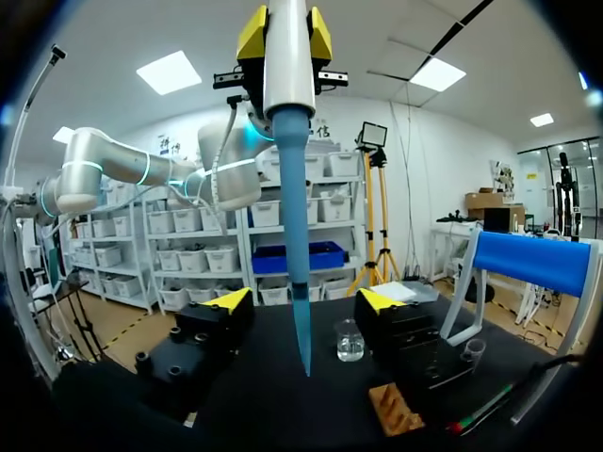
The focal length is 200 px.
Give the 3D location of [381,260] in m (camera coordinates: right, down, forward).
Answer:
(0.930, 0.499, 2.290)

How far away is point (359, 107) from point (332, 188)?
50.12 inches

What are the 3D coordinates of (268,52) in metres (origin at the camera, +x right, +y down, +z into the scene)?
(-0.018, -0.084, 0.072)

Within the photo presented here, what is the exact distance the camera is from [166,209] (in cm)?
212.2

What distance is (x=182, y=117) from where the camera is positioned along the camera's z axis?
2.157 metres

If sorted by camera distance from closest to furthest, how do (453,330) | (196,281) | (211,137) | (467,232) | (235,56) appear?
(211,137), (453,330), (235,56), (467,232), (196,281)

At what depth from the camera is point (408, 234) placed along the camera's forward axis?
2.434 meters

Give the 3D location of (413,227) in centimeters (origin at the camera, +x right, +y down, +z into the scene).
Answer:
(147.6, 10.5, 244.8)

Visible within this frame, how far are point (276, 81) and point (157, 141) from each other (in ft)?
10.291

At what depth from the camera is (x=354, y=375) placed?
29.4 centimetres

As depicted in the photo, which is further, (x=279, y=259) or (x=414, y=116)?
(x=414, y=116)

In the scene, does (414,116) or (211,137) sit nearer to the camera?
(211,137)

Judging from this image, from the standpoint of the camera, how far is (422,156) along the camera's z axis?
243.8 centimetres

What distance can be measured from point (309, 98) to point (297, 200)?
0.045m

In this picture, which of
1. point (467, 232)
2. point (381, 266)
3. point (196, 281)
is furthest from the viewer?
point (381, 266)

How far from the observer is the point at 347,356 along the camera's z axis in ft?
1.109

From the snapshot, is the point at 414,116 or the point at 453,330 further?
the point at 414,116

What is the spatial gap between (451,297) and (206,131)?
2.561m

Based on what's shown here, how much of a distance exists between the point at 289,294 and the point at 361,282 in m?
0.810

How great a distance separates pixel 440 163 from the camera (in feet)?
8.100

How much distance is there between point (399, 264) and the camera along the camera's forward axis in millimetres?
2441

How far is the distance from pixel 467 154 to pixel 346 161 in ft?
8.754

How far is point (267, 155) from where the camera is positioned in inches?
72.65
